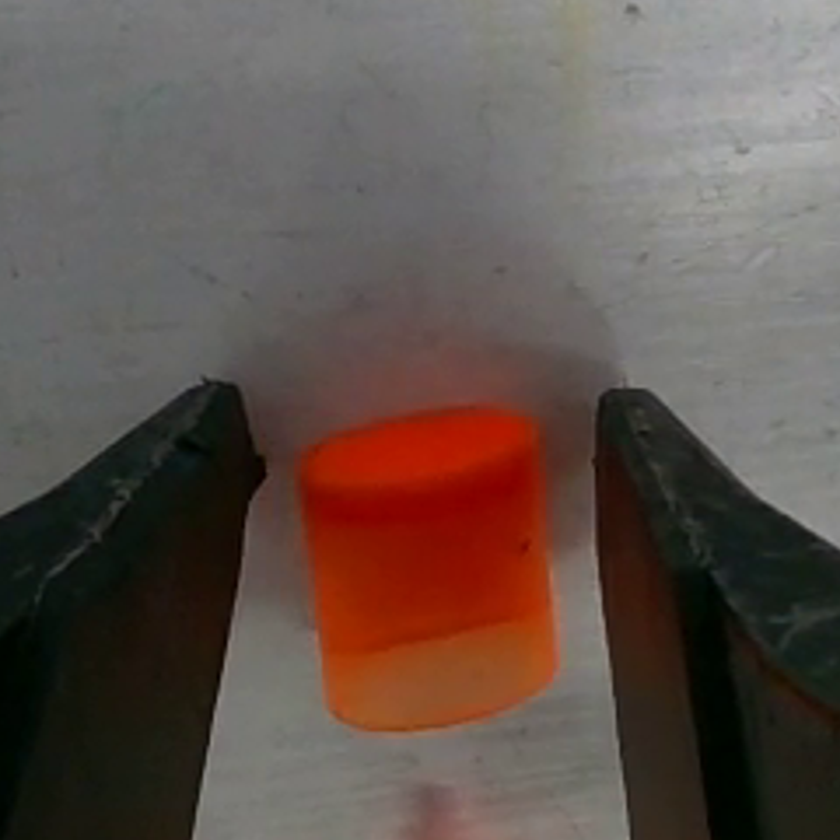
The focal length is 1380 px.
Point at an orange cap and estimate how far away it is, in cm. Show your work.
Position in the image: (425, 509)
Edge pixels: (413, 418), (452, 723)
Span in the image = √((452 − 413)² + (723 − 418)²) = 307 px
True span ≈ 3.3 cm
Depth = focal length × true span ÷ span in the image = 1380 × 3.3 ÷ 307 = 14.8 cm
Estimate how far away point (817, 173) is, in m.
0.146
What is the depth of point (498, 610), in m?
0.146
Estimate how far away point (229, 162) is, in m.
0.141
